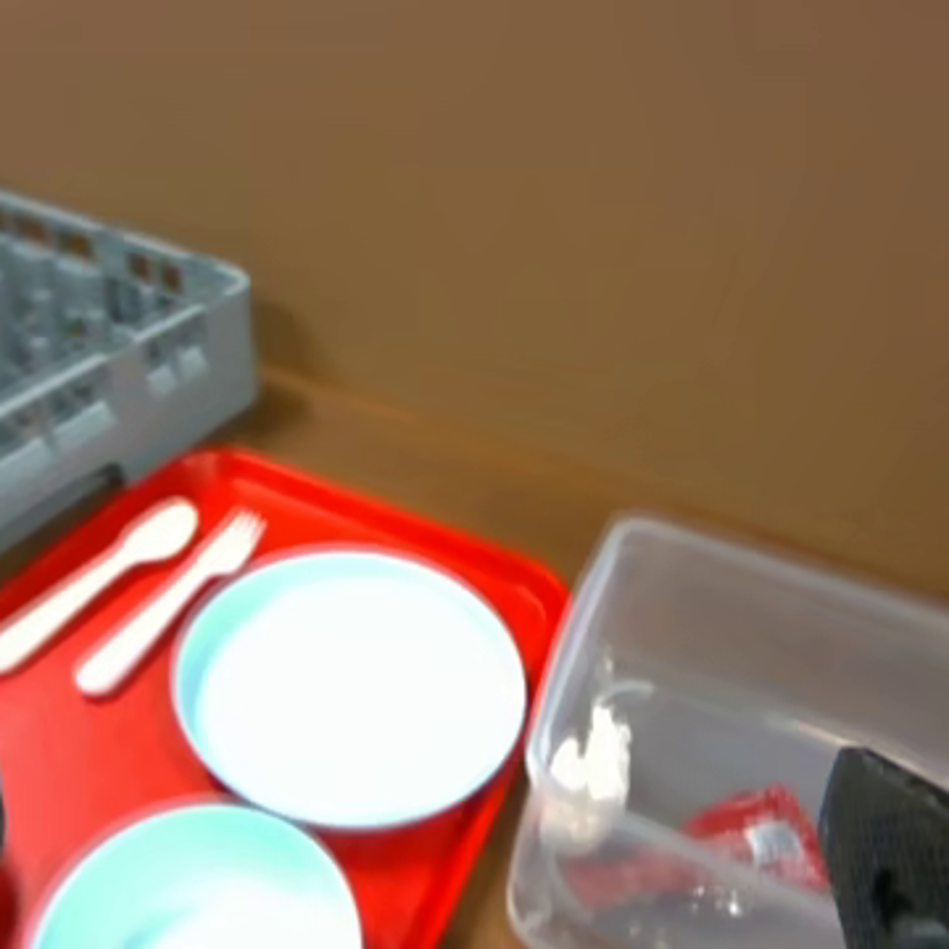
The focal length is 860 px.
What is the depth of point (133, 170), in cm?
70.7
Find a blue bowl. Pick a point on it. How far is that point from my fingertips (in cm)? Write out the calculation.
Where the fingertips would meet: at (409, 786), depth ≈ 9.5 cm
Blue bowl: at (212, 879), depth ≈ 35.6 cm
Forward = object depth - fingertip depth = 35.6 - 9.5 = 26.1 cm
Right of the fingertips ≈ -8.3 cm
Down from the fingertips ≈ 13.6 cm
Total distance = √(forward² + right² + down²) = √(26.1² + (-8.3)² + 13.6²) = 30.6 cm
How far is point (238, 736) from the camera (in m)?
0.43
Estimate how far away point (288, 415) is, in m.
0.68
